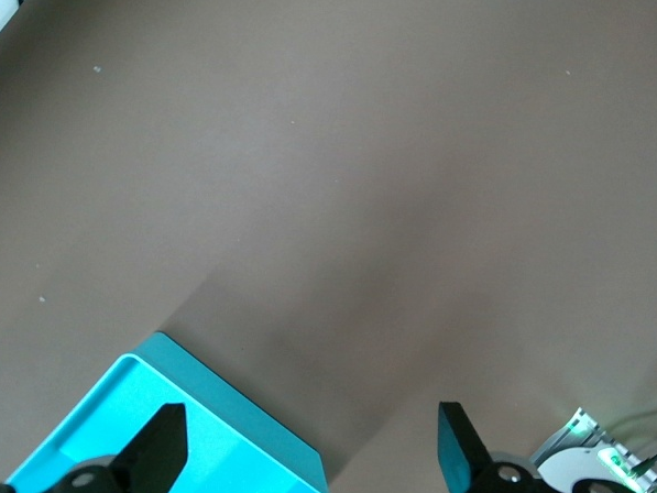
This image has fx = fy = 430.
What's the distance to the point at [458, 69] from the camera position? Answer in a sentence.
The depth at the point at [458, 69] is 0.548 metres.

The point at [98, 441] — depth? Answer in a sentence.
Looking through the camera, the point at [98, 441] is about 0.593 metres away.

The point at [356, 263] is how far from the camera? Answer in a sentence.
The camera sees the point at [356, 263] at a depth of 0.581 metres.

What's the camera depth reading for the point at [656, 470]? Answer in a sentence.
The point at [656, 470] appears at a camera distance of 0.676 metres.

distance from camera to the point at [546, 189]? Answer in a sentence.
The distance from the camera to the point at [546, 189] is 0.584 metres.

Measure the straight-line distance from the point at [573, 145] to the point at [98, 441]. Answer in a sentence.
In the real scene, the point at [573, 145] and the point at [98, 441] are separated by 0.775 metres, point to point.

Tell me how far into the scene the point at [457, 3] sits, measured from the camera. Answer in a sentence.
The image puts the point at [457, 3] at a depth of 0.534 metres.

